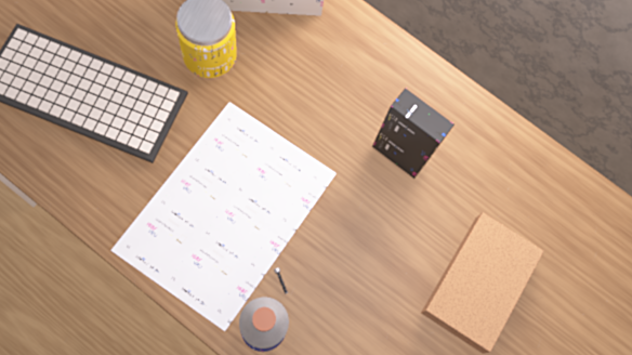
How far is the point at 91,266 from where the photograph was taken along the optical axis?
1959 mm

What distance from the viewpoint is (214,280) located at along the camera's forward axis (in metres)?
1.076

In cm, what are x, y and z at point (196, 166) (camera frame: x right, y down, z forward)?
(-18.9, -1.8, 112.4)

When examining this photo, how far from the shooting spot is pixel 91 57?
1.145 meters

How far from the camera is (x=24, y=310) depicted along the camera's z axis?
191.4cm

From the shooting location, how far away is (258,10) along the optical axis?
3.952ft

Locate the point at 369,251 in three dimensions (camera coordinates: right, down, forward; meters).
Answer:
(0.083, 0.115, 1.106)

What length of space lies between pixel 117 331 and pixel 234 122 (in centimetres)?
99.5

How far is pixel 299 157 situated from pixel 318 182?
52mm

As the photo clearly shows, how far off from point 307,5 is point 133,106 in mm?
332

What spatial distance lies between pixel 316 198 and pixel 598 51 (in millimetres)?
715

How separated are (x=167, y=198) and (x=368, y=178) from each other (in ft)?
1.044

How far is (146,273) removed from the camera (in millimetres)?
1071

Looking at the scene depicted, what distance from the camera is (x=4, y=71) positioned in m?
1.131

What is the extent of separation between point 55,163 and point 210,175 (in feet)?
0.780

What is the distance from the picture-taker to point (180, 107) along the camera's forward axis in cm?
114.3

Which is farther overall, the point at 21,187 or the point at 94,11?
the point at 94,11

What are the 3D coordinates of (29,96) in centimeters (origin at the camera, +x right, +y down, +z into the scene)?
(-44.9, -12.7, 112.1)

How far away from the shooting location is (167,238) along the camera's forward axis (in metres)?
1.088
